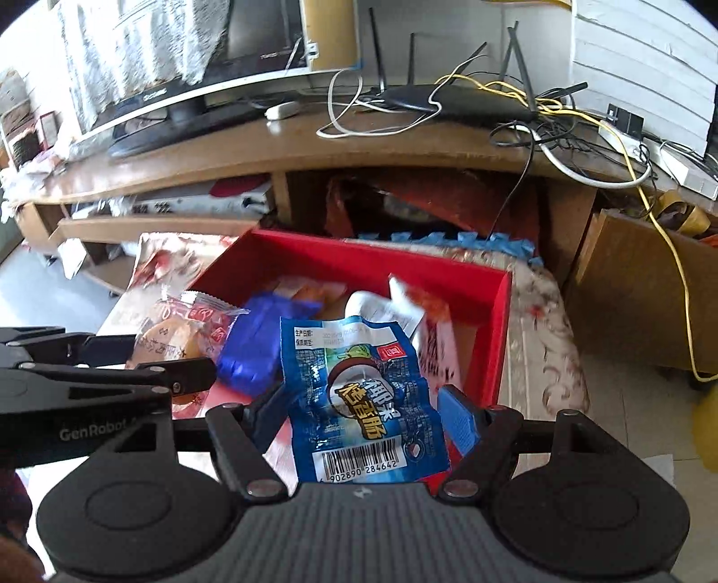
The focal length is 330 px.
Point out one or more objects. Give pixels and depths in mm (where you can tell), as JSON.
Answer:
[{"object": "dark blue packet", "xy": [261, 339], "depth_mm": 266}, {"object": "blue sausage packet", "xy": [359, 398], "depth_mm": 130}, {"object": "pastry", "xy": [171, 337]}]

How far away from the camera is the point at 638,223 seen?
0.896ft

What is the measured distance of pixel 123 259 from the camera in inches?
28.36

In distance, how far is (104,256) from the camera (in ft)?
2.40

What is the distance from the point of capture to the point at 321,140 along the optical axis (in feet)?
1.24

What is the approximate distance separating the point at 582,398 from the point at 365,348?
0.23 metres

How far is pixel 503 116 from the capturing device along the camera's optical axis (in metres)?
0.37

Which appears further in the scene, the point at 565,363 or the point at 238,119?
the point at 238,119

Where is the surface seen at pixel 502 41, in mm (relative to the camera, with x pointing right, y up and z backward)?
(286, 554, -468)

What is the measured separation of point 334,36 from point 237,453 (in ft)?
1.88

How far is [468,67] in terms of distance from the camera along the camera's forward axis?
52.5 cm

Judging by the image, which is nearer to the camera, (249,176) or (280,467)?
(280,467)

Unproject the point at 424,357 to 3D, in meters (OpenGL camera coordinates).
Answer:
(0.047, -0.034, -0.248)

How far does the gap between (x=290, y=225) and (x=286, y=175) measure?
74 mm

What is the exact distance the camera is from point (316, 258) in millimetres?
346

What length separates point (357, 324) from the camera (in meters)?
0.15

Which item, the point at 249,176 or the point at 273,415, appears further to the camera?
the point at 249,176

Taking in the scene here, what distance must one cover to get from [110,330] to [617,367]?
2.929 feet
